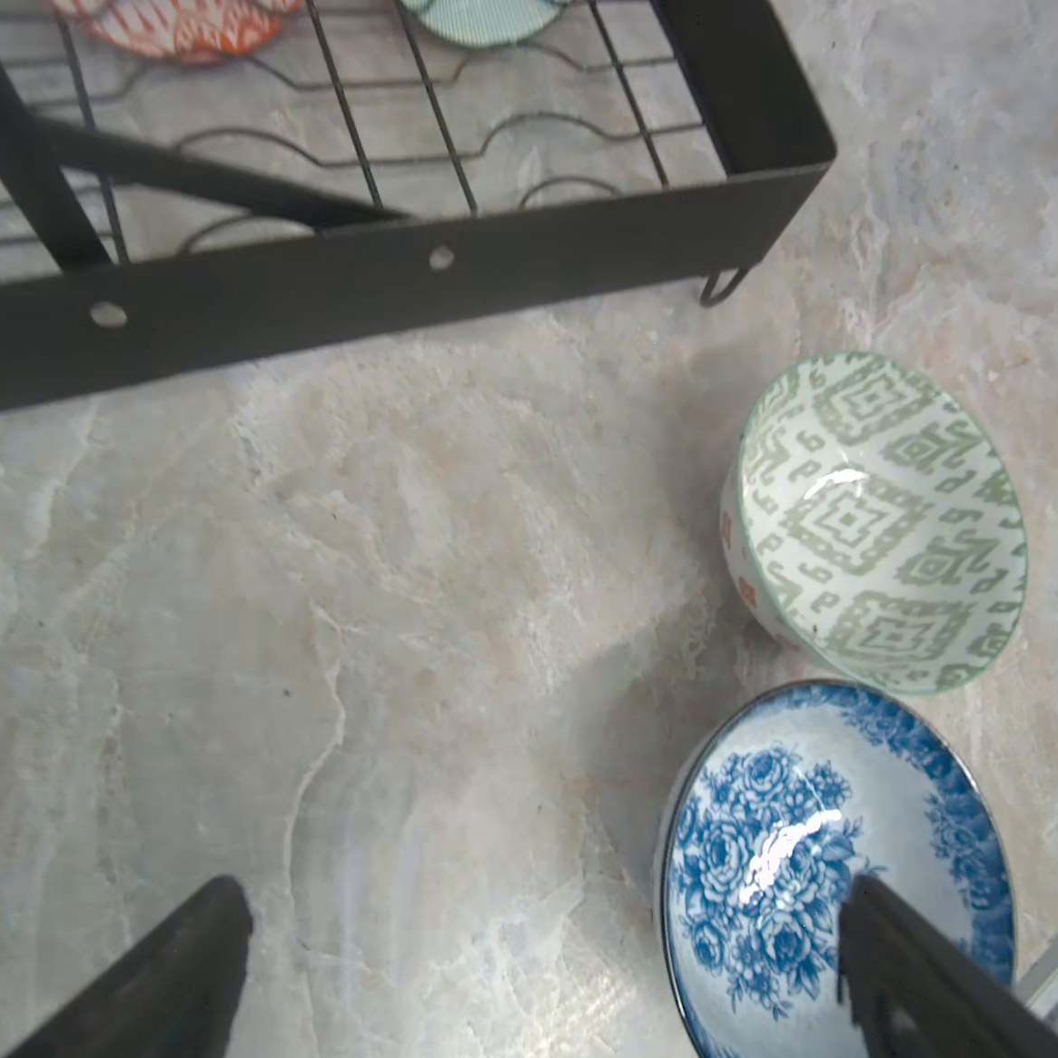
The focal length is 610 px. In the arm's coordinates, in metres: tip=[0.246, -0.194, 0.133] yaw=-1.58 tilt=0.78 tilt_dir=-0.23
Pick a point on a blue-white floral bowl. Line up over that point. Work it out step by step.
Blue-white floral bowl: at (822, 792)
Spot straight below the gripper: (463, 824)
Offset right in the picture ≈ 0.131 m
Offset up in the picture ≈ 0.007 m
Picture right, in the arm's axes = (cos(yaw), sin(yaw)) = (cos(-1.58), sin(-1.58)) = (-0.009, -1.000)
Picture up, in the arm's axes = (-sin(yaw), cos(yaw)) = (1.000, -0.009)
Move = offset right * picture right + offset up * picture up = 0.131 * (-0.009, -1.000) + 0.007 * (1.000, -0.009) = (0.006, -0.131) m
Target = tip + move = (0.246, -0.194) + (0.006, -0.131) = (0.252, -0.325) m
Distance to move = sqrt(0.006^2 + (-0.131)^2) = 0.131 m
Lined up already (within 0.02 m)? 0.131 >= 0.02, so no
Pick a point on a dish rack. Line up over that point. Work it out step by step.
Dish rack: at (23, 149)
Spot straight below the gripper: (463, 824)
Offset right in the picture ≈ -0.106 m
Offset up in the picture ≈ 0.138 m
Picture right, in the arm's axes = (cos(yaw), sin(yaw)) = (cos(-1.58), sin(-1.58)) = (-0.009, -1.000)
Picture up, in the arm's axes = (-sin(yaw), cos(yaw)) = (1.000, -0.009)
Move = offset right * picture right + offset up * picture up = -0.106 * (-0.009, -1.000) + 0.138 * (1.000, -0.009) = (0.139, 0.105) m
Target = tip + move = (0.246, -0.194) + (0.139, 0.105) = (0.385, -0.089) m
Distance to move = sqrt(0.139^2 + 0.105^2) = 0.174 m
Lined up already (within 0.02 m)? 0.174 >= 0.02, so no
